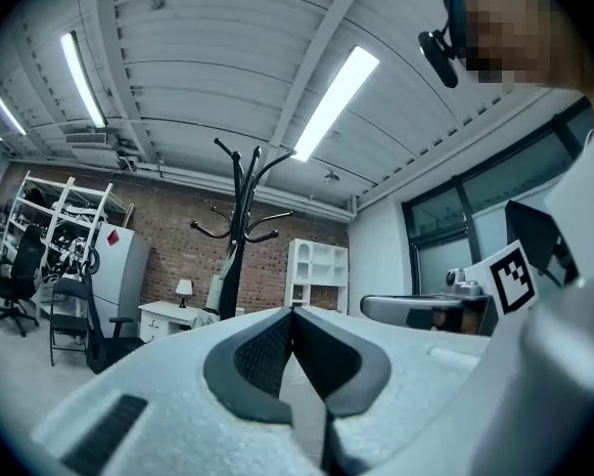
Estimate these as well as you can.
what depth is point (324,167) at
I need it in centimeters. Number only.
215.7
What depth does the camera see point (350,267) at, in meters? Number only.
2.882
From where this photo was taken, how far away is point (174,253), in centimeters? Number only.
188.6
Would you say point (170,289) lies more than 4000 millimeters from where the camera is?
No.
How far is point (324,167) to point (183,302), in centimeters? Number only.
276.0
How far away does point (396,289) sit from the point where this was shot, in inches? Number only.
76.2
